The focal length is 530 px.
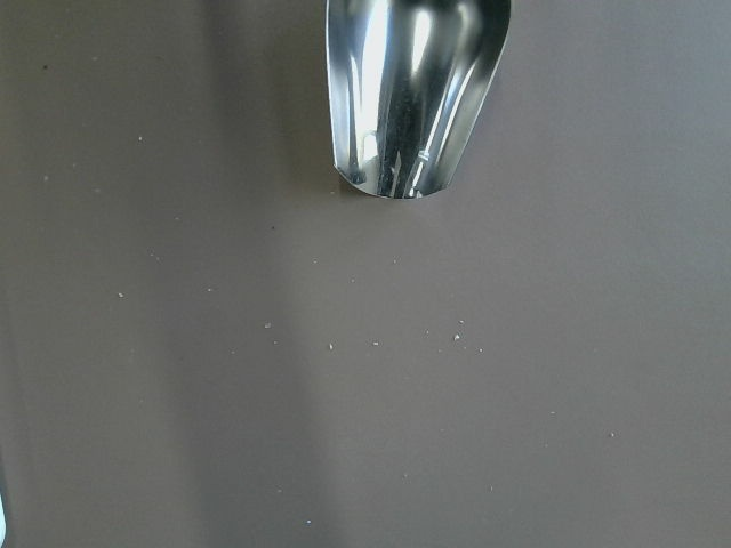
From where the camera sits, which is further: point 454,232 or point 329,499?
point 329,499

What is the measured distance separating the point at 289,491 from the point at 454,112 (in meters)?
0.265

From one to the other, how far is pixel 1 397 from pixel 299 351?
0.201 m

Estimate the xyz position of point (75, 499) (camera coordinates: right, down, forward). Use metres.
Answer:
(-0.198, 0.154, 0.357)

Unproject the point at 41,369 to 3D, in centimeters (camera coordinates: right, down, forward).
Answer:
(-21.3, 6.4, 34.5)

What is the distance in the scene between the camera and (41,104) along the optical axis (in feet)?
1.057

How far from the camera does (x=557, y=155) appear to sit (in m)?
0.322

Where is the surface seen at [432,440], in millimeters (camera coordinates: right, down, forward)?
(43, 111, 348)

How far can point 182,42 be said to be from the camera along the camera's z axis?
0.316 metres

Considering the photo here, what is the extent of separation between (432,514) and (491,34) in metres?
0.302

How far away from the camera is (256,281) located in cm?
33.5

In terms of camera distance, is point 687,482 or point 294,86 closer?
point 294,86

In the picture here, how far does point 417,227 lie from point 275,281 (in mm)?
96

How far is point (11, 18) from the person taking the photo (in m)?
0.315

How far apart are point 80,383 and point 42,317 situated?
49 mm

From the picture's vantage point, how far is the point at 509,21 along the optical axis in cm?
31.1

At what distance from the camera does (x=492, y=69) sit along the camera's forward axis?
0.297m

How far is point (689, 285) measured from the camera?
0.332m

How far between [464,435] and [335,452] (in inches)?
3.39

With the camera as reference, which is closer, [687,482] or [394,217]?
[394,217]

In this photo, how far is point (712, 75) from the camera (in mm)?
314
